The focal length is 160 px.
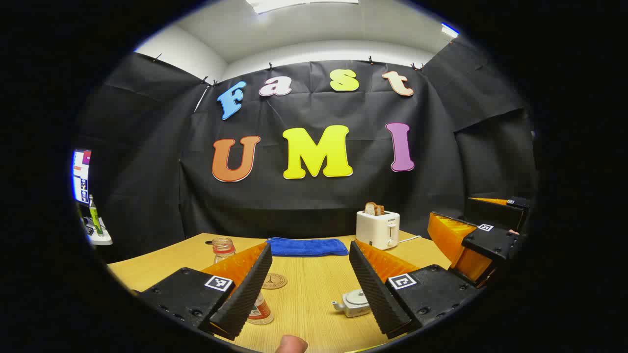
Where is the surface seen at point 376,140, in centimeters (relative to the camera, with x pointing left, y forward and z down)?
(-31.7, 71.7, -22.2)

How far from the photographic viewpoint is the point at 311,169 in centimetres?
72.5

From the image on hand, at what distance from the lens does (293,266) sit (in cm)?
41.2

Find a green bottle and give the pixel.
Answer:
(94, 215)

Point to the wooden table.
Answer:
[314,299]

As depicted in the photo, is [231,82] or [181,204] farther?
[231,82]

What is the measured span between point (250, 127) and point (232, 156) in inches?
8.29

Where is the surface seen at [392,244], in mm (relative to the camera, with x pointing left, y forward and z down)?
(-284, 463, 263)

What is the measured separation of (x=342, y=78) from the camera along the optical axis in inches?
31.13

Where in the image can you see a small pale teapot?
(354,302)

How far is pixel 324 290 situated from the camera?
279 mm

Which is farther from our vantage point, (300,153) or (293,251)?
(300,153)

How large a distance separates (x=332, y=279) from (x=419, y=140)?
0.86m

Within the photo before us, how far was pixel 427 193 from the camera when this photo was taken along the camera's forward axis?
0.67 metres

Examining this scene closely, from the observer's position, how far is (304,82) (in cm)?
79.5

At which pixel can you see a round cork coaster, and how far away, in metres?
(274, 281), 0.312 metres

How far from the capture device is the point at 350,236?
27.22 inches

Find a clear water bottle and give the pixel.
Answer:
(259, 311)

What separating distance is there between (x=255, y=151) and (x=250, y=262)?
742 millimetres

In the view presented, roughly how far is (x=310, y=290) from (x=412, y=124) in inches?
38.10

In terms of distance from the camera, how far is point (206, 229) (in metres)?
0.71

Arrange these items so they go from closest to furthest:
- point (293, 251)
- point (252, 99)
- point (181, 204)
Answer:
1. point (293, 251)
2. point (181, 204)
3. point (252, 99)

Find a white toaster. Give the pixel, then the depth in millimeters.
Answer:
(377,228), 477 millimeters
